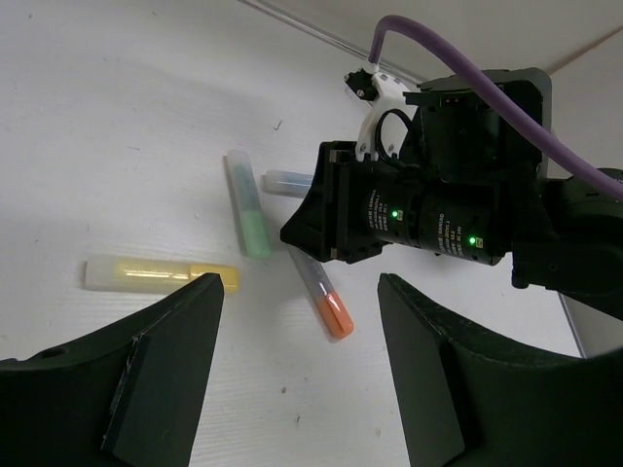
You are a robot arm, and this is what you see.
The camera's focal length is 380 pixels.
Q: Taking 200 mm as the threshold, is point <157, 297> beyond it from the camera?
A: Yes.
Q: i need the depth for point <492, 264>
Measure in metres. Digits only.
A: 0.243
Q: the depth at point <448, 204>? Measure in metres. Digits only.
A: 0.245
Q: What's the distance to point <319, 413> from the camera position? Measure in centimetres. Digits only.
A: 33.9
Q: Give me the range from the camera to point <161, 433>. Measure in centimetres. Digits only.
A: 9.1
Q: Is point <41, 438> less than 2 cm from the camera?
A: No.
